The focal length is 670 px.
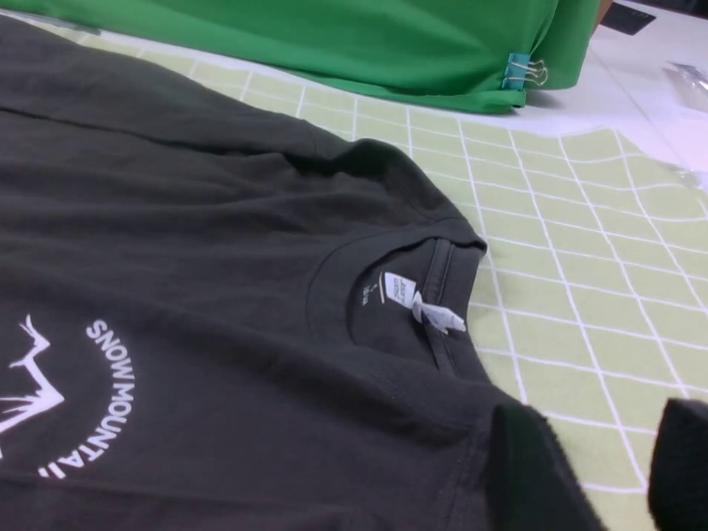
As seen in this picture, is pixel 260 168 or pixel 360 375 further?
pixel 260 168

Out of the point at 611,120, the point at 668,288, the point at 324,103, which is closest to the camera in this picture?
the point at 668,288

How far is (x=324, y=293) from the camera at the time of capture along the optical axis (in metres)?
0.368

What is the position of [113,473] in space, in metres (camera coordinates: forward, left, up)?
(0.256, 0.092, -0.080)

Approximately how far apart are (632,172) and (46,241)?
1.506 feet

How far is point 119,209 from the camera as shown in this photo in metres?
0.384

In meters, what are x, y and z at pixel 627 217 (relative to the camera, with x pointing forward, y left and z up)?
(0.516, -0.211, 0.037)

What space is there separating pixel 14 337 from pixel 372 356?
0.534 feet

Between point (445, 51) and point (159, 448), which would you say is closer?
point (159, 448)

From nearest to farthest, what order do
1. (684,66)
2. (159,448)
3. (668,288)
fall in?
1. (159,448)
2. (668,288)
3. (684,66)

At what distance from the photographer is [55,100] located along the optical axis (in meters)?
0.466

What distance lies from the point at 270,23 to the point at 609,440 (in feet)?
1.596

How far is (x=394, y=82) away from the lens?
663 millimetres

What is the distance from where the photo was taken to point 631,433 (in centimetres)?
32.9

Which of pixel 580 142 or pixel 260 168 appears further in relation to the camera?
pixel 580 142

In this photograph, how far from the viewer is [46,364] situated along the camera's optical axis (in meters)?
0.291

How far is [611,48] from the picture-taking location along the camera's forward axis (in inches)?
36.19

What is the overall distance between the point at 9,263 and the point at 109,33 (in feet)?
1.195

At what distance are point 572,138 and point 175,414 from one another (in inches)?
18.76

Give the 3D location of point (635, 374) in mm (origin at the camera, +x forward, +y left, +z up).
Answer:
(368, -155, -60)

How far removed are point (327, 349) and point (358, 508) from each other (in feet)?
0.287

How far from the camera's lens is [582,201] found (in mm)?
524

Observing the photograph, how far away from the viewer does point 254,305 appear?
0.347 metres
